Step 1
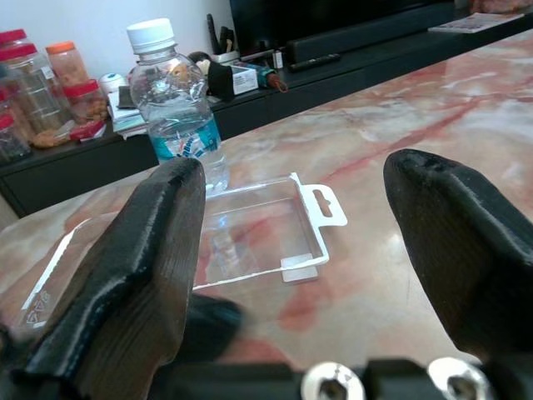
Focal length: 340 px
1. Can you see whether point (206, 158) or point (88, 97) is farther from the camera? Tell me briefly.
point (88, 97)
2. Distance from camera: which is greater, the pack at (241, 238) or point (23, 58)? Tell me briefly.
Point (23, 58) is more distant.
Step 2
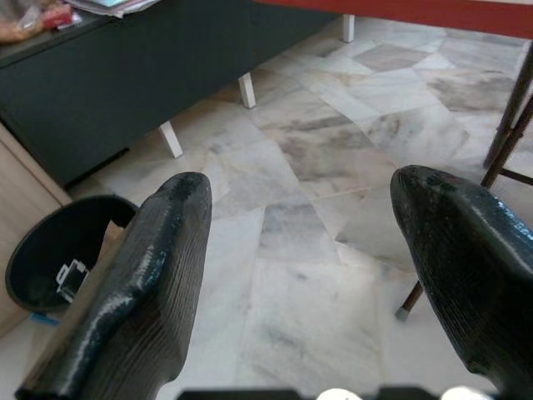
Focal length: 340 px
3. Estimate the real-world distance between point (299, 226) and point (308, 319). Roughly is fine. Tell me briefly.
Approximately 0.27 meters.
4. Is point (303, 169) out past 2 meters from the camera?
Nope.
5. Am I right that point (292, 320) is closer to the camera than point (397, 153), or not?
Yep.
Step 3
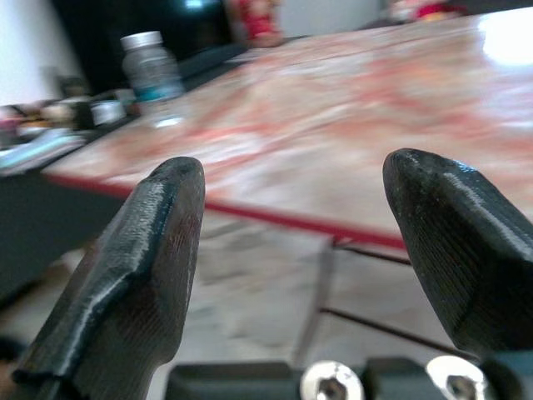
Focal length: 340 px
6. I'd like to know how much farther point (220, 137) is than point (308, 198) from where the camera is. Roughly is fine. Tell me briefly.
Around 0.16 meters, I think.
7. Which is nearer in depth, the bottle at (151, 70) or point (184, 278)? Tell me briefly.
Point (184, 278), it seems.
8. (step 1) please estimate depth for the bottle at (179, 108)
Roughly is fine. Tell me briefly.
It's roughly 0.23 meters from the lens.
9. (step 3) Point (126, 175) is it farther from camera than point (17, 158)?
Nope.
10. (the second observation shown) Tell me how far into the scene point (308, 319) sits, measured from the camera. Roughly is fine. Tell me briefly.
0.81 meters.
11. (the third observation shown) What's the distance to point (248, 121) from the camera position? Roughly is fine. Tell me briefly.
About 0.49 meters.
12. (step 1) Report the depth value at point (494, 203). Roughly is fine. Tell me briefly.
Looks like 0.06 meters.
